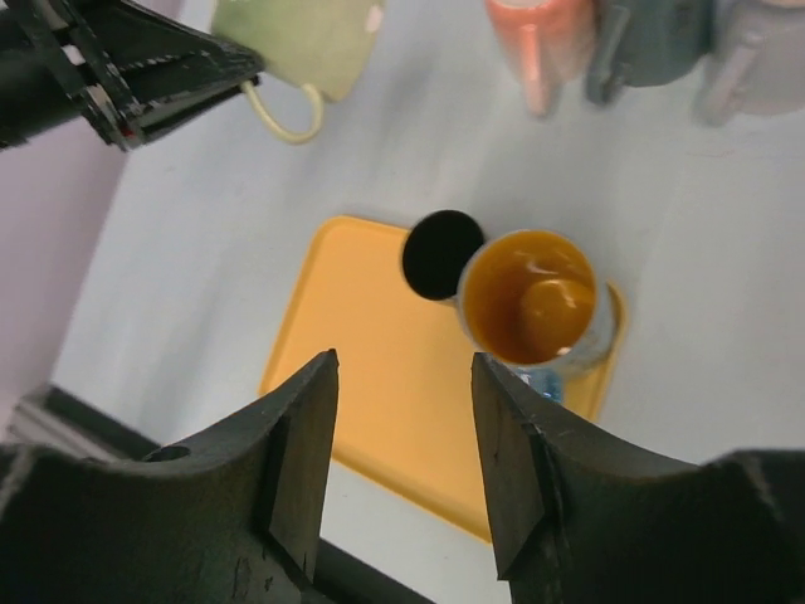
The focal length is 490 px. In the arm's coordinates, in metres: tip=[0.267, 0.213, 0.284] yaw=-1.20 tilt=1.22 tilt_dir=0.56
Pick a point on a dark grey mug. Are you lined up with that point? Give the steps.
Dark grey mug: at (652, 40)
Going straight down, the gripper lands at: (571, 414)
Offset right in the image ≈ 0.094 m
Offset up in the image ≈ 0.255 m
Image right, in the arm's axes = (cos(yaw), sin(yaw)) = (cos(-1.20), sin(-1.20)) = (0.362, -0.932)
Image up, in the arm's axes = (-sin(yaw), cos(yaw)) = (0.932, 0.362)
Move = offset right × image right + offset up × image up = 0.094 × (0.362, -0.932) + 0.255 × (0.932, 0.362) = (0.272, 0.005) m
Target = tip + move = (0.267, 0.213) + (0.272, 0.005) = (0.539, 0.218) m
Length of the move = √(0.272² + 0.005²) = 0.272 m
Lined up (within 0.02 m)? 0.272 ≥ 0.02, so no
